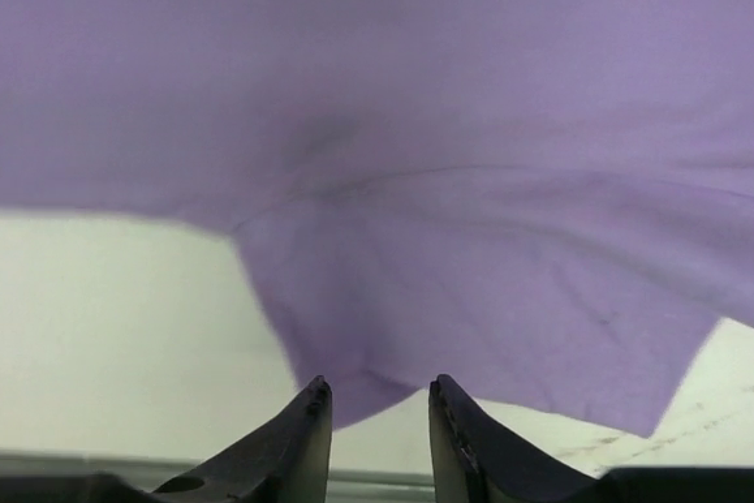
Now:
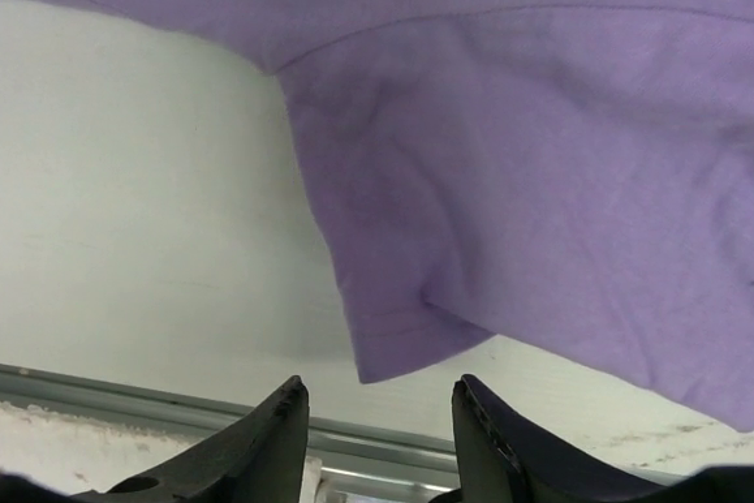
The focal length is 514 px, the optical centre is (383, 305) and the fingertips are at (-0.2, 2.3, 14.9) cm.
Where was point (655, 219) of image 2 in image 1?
[515, 289]
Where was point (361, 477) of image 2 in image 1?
out of view
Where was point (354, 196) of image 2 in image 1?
[297, 304]
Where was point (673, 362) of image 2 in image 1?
[564, 389]
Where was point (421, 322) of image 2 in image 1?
[356, 387]
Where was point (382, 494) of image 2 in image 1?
out of view
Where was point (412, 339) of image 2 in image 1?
[359, 396]
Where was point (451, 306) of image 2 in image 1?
[381, 370]
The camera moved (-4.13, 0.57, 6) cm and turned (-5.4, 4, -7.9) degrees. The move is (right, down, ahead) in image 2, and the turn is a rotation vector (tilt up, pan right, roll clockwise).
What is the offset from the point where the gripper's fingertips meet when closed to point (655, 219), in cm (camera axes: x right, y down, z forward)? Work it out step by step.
Match in image 1: (515, 289)
Lens distortion: small
Without the rotation = (515, 289) rotated by (5.4, -4, 7.9) degrees = (482, 257)
Parallax in x = 482 - 655 = -173 px
Pixels from centre = 482 - 383 = 99 px
Depth = (focal length * move right - pixels from centre * move ahead) / parallax = (514 * (-4.13) - 99 * 6) / (-173) = (-2122.82 - 594) / (-173) = -2716.82 / (-173) = 15.7 cm
Right of the camera = (x - centre x) * depth / focal length = (655 - 383) * 15.7 / 514 = 8.3 cm
Down from the camera = (y - centre y) * depth / focal length = (219 - 305) * 15.7 / 514 = -2.6 cm
Offset = (right, down, depth) - fingertips = (8.3, -2.6, 15.7) - (-0.2, 2.3, 14.9) = (8.5, -4.9, 0.8) cm
Between the fingers? no
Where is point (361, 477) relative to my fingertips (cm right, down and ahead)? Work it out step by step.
Match in image 1: out of view, so can't triangulate
Estimated depth ~ 24.2 cm
Right of the camera = (x - centre x) * depth / focal length = (361 - 383) * 24.2 / 514 = -1.0 cm
Down from the camera = (y - centre y) * depth / focal length = (477 - 305) * 24.2 / 514 = 8.1 cm
Offset = (right, down, depth) - fingertips = (-1.0, 8.1, 24.2) - (-0.2, 2.3, 14.9) = (-0.8, 5.8, 9.3) cm
Between the fingers? no
